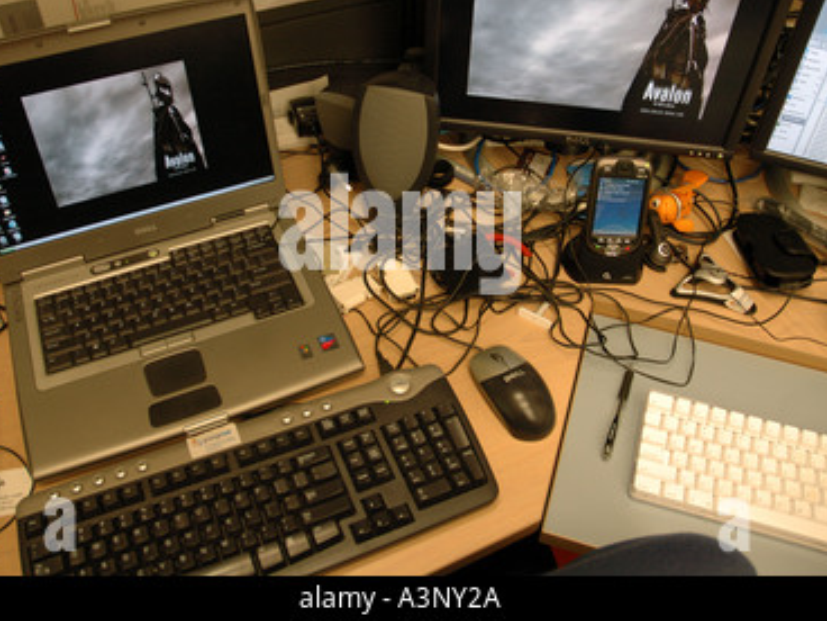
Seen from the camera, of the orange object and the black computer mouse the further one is the orange object.
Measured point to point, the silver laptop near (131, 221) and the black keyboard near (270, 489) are 33.2 cm apart.
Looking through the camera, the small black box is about 108.0 cm away.
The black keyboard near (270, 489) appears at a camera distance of 86.0 cm.
